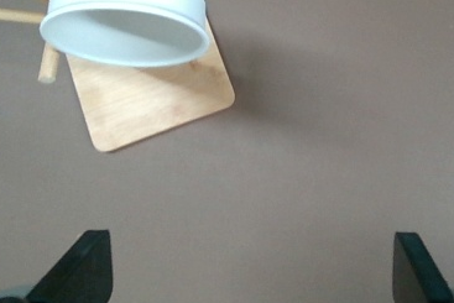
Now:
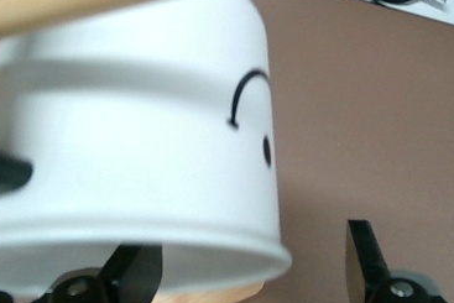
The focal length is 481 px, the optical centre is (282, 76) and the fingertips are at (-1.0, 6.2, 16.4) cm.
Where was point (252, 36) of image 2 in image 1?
out of view
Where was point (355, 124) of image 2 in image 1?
out of view
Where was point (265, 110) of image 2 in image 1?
out of view
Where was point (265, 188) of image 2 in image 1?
[193, 1]
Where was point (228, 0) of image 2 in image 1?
out of view
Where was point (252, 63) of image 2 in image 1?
out of view
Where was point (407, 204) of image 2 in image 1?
[339, 51]
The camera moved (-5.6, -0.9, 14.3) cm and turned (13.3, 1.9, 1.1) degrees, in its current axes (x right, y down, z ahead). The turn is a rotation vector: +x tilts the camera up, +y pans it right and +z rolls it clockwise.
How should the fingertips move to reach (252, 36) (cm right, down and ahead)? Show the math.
Match in image 1: out of view, so can't triangulate
Estimated depth ~ 15.0 cm
Right of the camera = (x - centre x) * depth / focal length = (252 - 282) * 15.0 / 481 = -0.9 cm
Down from the camera = (y - centre y) * depth / focal length = (36 - 76) * 15.0 / 481 = -1.2 cm
Offset = (right, down, depth) - fingertips = (-0.9, -1.2, 15.0) - (-1.0, 6.2, 16.4) = (0.1, -7.4, -1.4) cm
Between the fingers? no
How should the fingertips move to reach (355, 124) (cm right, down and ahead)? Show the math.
Match in image 1: out of view, so can't triangulate
Estimated depth ~ 42.2 cm
Right of the camera = (x - centre x) * depth / focal length = (355 - 282) * 42.2 / 481 = 6.4 cm
Down from the camera = (y - centre y) * depth / focal length = (124 - 76) * 42.2 / 481 = 4.2 cm
Offset = (right, down, depth) - fingertips = (6.4, 4.2, 42.2) - (-1.0, 6.2, 16.4) = (7.4, -2.0, 25.8) cm
Between the fingers? no
